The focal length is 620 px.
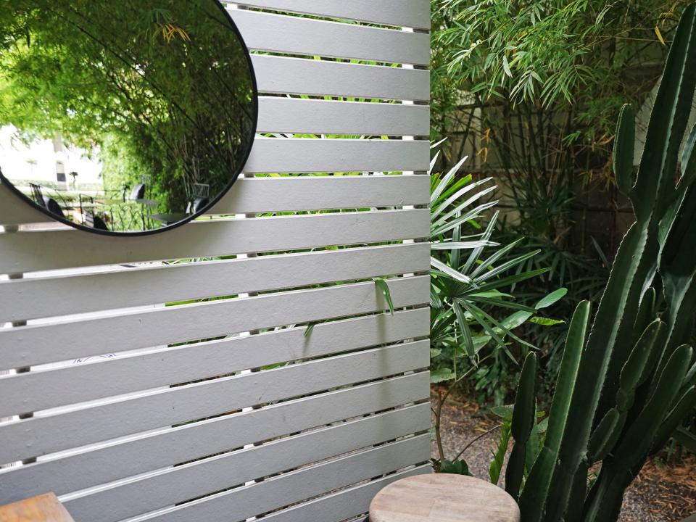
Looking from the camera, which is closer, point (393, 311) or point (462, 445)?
point (393, 311)

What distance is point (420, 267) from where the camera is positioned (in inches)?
84.6

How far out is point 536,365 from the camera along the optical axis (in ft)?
6.43

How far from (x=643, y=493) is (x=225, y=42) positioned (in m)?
3.12

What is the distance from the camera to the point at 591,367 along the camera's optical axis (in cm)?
196

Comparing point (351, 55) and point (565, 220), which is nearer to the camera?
point (351, 55)

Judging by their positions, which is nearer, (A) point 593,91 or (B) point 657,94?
(B) point 657,94

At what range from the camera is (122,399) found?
5.28ft

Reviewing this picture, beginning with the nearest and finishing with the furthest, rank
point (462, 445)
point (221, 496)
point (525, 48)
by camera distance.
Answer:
point (221, 496) < point (525, 48) < point (462, 445)

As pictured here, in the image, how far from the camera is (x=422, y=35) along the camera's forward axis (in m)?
2.07

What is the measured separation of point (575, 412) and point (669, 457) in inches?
79.6

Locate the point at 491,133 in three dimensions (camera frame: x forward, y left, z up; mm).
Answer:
(4535, -1057, 940)

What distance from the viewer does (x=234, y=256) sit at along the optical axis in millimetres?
1813

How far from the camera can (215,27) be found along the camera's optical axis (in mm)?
1600

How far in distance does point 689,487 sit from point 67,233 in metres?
3.33

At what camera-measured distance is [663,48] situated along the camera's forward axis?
3.58m

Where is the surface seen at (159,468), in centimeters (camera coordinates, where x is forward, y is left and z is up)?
(167, 51, -56)

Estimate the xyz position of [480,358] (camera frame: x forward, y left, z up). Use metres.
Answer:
(4.43, -0.95, -0.70)

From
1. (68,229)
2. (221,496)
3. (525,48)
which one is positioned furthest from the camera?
(525,48)

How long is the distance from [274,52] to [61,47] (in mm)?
581

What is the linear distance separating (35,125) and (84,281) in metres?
0.39

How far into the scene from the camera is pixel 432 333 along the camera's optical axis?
8.07 feet

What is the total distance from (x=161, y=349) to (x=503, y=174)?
3.55 metres
